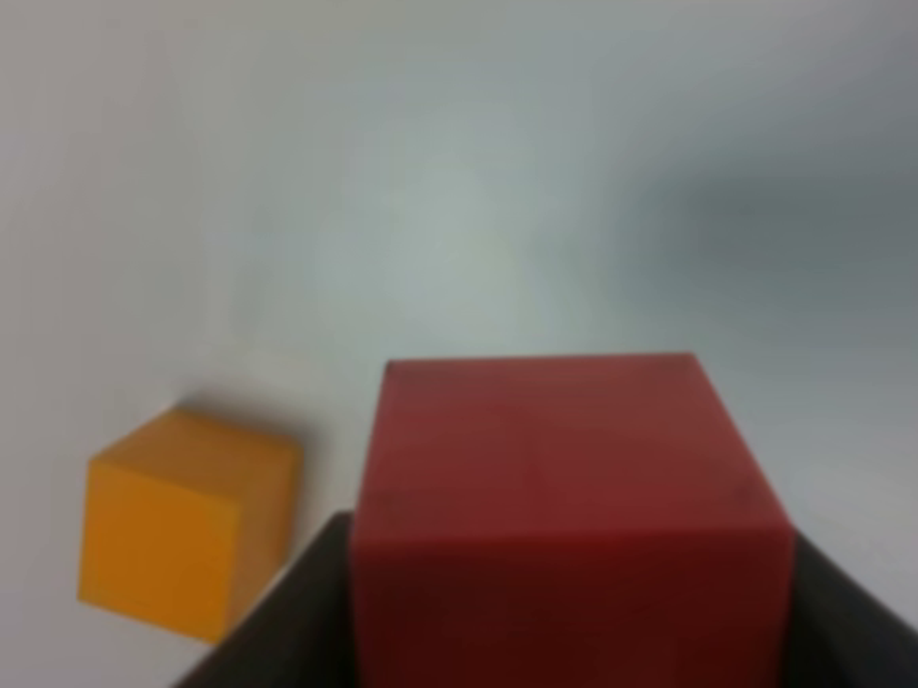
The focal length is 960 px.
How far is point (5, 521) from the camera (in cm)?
30.0
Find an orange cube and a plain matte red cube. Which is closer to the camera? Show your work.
Orange cube: pixel (192, 497), depth ≈ 24.2 cm
Plain matte red cube: pixel (572, 573), depth ≈ 10.5 cm
Comparison: 10.5 < 24.2
Closer to the camera: plain matte red cube
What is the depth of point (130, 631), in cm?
8.9
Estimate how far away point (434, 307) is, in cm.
26.0
